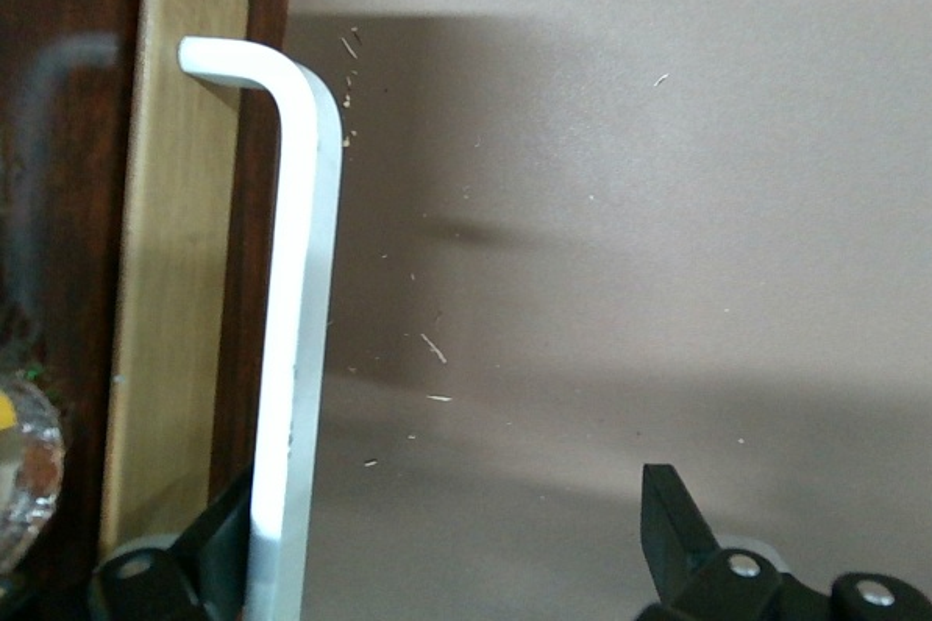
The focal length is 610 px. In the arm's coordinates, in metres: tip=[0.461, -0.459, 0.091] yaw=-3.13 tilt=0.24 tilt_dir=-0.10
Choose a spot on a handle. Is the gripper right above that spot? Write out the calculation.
Handle: at (297, 340)
Spot straight below the gripper: (535, 381)
Gap right in the picture: about -0.015 m
Gap up in the picture: about 0.049 m
Picture right, in the arm's axes = (cos(yaw), sin(yaw)) = (cos(-3.13), sin(-3.13)) = (-1.000, -0.012)
Picture up, in the arm's axes = (-sin(yaw), cos(yaw)) = (0.012, -1.000)
Move = gap right * picture right + gap up * picture up = -0.015 * (-1.000, -0.012) + 0.049 * (0.012, -1.000) = (0.016, -0.049) m
Target = tip + move = (0.461, -0.459) + (0.016, -0.049) = (0.477, -0.508) m
Distance to move = sqrt(0.016^2 + (-0.049)^2) = 0.052 m
Lined up (within 0.02 m)? 0.052 >= 0.02, so no
